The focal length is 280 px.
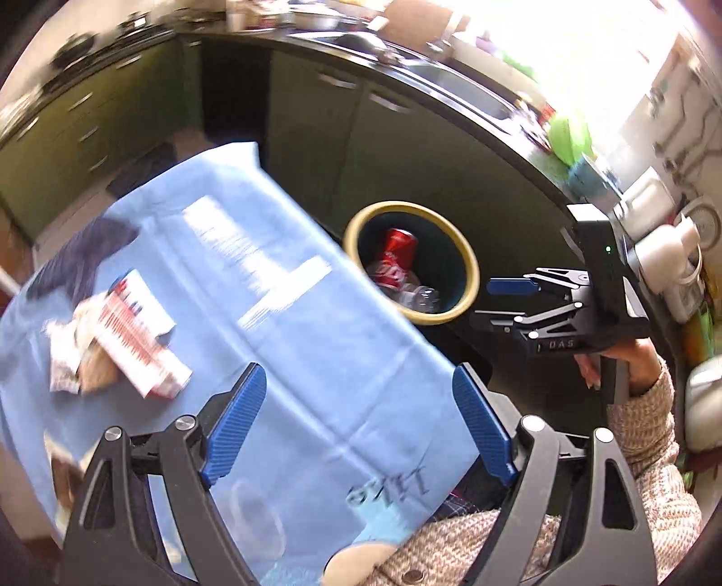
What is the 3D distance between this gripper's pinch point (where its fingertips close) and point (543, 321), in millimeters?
168

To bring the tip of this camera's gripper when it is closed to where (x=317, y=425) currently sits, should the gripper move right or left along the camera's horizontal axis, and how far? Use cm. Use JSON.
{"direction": "left", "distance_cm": 4.0}

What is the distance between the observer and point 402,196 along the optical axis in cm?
80.6

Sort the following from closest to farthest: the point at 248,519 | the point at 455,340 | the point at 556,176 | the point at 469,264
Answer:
the point at 248,519
the point at 469,264
the point at 556,176
the point at 455,340

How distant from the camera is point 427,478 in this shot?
245 mm

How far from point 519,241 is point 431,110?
408 millimetres

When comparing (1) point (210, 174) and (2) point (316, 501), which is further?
(1) point (210, 174)

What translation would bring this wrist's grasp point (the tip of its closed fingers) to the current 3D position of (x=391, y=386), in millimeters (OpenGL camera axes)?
(35, -62, -154)

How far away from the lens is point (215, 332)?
0.264 m

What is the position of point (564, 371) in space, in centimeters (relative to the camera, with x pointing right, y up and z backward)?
(81.3, -29.8, -84.5)

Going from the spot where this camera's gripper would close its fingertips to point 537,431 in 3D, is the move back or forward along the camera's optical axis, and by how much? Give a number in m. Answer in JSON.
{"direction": "back", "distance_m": 0.065}

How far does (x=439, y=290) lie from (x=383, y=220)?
0.583 feet

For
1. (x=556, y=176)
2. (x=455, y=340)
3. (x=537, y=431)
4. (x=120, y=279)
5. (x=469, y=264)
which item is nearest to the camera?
(x=537, y=431)

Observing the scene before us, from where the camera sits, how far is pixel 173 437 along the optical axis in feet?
0.207

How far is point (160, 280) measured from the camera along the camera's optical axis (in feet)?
0.882

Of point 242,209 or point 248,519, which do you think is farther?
point 242,209

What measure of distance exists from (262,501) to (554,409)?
52.94 inches

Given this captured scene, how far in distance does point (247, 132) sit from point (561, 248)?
128.7cm

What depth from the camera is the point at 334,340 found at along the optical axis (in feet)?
0.965

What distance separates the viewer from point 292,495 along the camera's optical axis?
21.1 centimetres

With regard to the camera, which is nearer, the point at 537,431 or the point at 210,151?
the point at 537,431

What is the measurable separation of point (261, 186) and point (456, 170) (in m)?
0.502

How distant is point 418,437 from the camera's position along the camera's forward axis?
10.46 inches

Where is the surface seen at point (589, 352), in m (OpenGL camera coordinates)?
(0.188, -0.046, -0.164)

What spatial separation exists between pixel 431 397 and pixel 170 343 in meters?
0.293

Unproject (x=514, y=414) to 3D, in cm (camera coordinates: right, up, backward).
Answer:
(5.4, -4.1, -7.8)

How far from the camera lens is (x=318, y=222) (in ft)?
3.864
